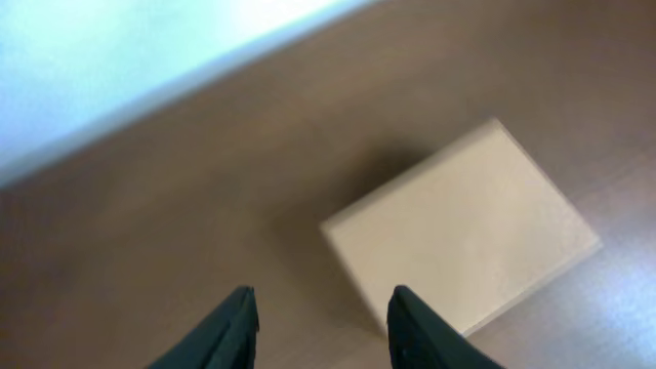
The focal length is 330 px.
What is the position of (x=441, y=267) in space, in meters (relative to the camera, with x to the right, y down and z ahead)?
(0.099, 0.072, 0.294)

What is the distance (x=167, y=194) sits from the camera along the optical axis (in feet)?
1.526

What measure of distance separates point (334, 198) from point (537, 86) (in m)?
0.328

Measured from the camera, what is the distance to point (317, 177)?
451 millimetres

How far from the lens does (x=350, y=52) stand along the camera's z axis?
1.698ft

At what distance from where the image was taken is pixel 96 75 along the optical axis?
0.403 m

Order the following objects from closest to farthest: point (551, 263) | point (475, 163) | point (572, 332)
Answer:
point (551, 263) < point (475, 163) < point (572, 332)

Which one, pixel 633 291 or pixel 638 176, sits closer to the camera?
pixel 633 291

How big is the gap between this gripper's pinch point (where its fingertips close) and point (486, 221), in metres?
0.253

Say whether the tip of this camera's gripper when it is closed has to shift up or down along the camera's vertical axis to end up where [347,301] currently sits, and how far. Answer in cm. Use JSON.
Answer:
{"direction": "down", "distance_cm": 10.4}

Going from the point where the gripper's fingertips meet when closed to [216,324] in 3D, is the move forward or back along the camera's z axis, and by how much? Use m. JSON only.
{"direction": "back", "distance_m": 0.025}

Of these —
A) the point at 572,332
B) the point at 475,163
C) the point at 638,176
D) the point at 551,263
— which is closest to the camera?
the point at 551,263

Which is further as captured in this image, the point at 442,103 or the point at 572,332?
the point at 442,103

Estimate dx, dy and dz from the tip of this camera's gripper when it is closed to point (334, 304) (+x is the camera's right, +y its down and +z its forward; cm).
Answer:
(0.7, 10.8, 29.8)

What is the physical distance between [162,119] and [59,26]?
18.3 centimetres

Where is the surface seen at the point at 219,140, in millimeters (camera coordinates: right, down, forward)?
(-160, -65, 487)

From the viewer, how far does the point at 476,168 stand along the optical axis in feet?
1.068

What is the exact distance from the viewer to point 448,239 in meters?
0.301

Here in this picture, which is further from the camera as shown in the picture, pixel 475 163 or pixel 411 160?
pixel 411 160

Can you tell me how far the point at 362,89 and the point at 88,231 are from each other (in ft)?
1.429

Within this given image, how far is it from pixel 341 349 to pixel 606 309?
0.972ft

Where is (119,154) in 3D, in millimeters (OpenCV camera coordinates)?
(-315, -47, 496)

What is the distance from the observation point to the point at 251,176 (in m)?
0.462

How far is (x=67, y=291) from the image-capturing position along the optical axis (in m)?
0.431

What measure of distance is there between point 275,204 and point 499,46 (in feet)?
1.330

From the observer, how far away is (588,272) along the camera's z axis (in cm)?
37.9

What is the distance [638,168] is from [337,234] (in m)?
0.397
